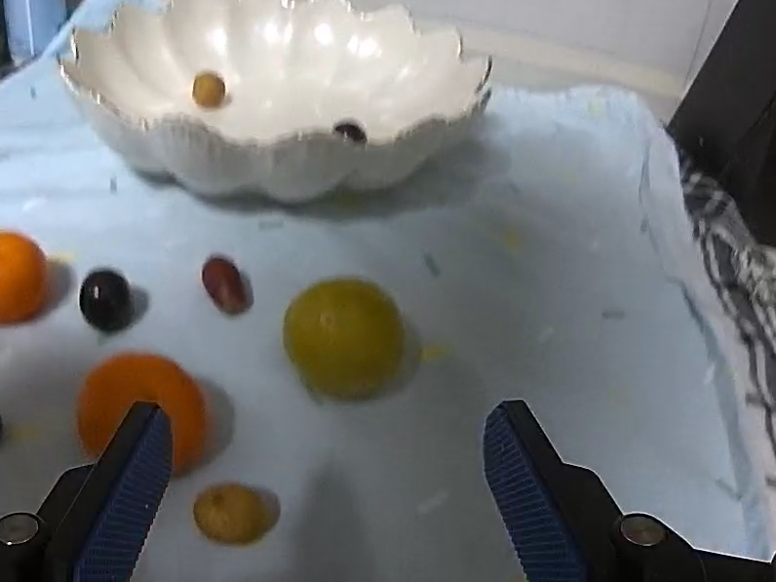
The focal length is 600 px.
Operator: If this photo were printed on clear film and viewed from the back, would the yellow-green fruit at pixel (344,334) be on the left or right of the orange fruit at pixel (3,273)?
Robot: Left.
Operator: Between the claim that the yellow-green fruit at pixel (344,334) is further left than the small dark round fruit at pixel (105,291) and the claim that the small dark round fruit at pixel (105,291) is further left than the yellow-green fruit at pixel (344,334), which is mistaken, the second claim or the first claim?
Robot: The first claim.
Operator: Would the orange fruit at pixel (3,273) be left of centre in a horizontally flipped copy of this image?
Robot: No.
